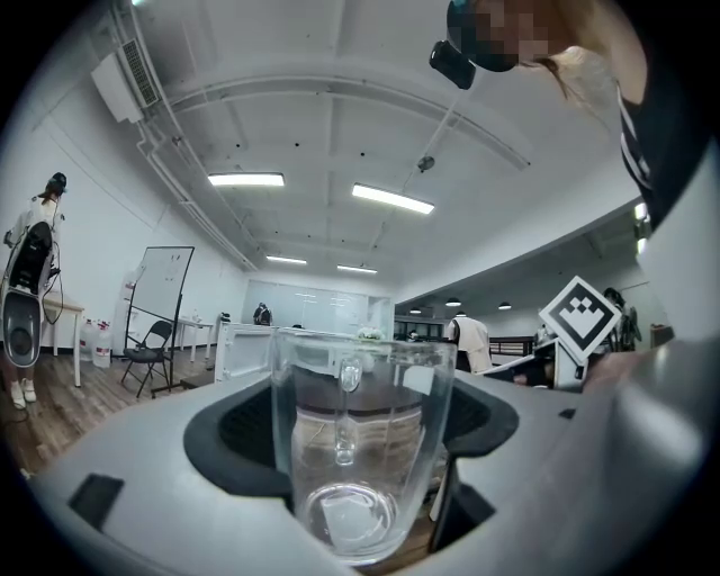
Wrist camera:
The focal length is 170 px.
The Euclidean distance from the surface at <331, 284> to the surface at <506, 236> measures 18.2 ft.
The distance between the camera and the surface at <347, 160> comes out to 8.5 ft.
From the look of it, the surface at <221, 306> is 14.1 ft from the camera.
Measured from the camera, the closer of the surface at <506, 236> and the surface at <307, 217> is the surface at <506, 236>.
